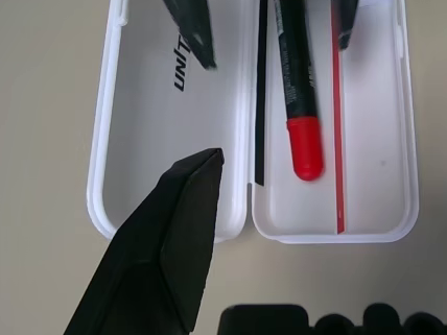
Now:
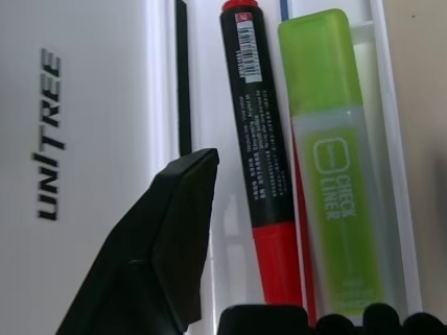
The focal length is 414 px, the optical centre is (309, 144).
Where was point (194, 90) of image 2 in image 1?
[269, 35]
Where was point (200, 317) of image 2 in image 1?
[262, 184]
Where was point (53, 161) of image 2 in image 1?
[184, 57]
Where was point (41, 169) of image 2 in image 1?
[177, 59]
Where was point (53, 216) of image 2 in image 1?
[182, 88]
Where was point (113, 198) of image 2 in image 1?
[214, 91]
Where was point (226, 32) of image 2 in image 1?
out of view
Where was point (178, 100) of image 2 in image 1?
[258, 40]
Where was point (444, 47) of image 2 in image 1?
out of view
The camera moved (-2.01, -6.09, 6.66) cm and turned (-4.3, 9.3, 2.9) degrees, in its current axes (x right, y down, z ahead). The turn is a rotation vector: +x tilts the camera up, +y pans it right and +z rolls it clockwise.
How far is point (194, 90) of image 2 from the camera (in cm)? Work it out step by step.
Same point in image 1: (269, 35)
Lens distortion: small
Corrected for the turn = (269, 35) rotated by (4.3, -9.3, -2.9) degrees = (191, 1)
Parallax in y = 1 − 90 = -89 px
Pixels from centre = 1 − 144 = -143 px
Depth = (focal length × move down − pixels from centre × move ahead) / parallax = (414 × (-6.09) − (-143) × 6.66) / (-89) = (-2521.26 − (-952.38)) / (-89) = -1568.88 / (-89) = 17.6 cm
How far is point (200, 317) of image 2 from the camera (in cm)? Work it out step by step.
Same point in image 1: (262, 184)
Lens distortion: small
Corrected for the turn = (262, 184) rotated by (4.3, -9.3, -2.9) degrees = (194, 158)
Parallax in y = 158 − 317 = -159 px
Pixels from centre = 158 − 144 = 14 px
Depth = (focal length × move down − pixels from centre × move ahead) / parallax = (414 × (-6.09) − 14 × 6.66) / (-159) = (-2521.26 − 93.24) / (-159) = -2614.5 / (-159) = 16.4 cm
